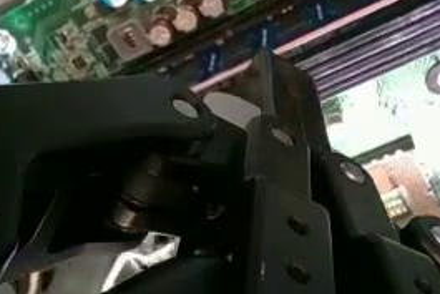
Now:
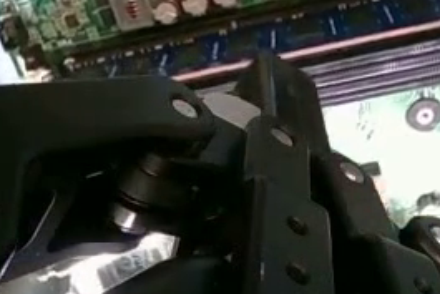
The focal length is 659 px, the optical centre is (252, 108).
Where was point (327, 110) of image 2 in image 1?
[341, 95]
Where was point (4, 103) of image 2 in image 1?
on the gripper
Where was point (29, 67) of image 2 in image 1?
hidden
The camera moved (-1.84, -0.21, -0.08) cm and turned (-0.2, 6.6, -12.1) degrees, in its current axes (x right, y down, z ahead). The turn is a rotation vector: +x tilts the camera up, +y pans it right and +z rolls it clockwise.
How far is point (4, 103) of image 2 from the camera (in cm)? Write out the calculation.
Same point in image 1: it moves with the camera, so can't triangulate
Depth ≈ 8.8 cm
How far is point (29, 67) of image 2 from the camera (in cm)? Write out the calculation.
Same point in image 1: hidden, so can't triangulate
Depth ≈ 20.1 cm
